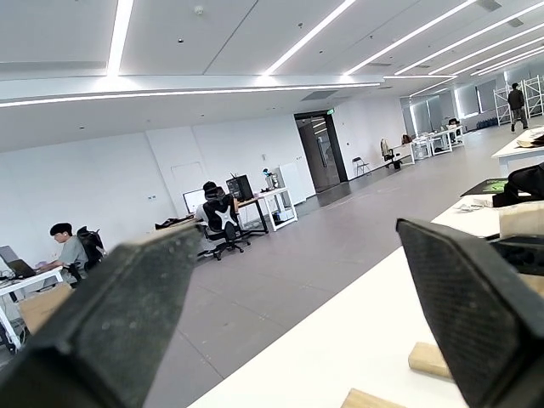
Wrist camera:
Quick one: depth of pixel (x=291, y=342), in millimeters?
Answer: 470 mm
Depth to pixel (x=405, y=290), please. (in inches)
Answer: 20.7 in
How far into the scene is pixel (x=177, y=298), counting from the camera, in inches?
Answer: 3.1 in
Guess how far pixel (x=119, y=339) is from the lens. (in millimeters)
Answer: 56 mm
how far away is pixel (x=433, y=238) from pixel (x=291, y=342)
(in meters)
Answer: 0.456 m
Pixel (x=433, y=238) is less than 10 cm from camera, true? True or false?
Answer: true
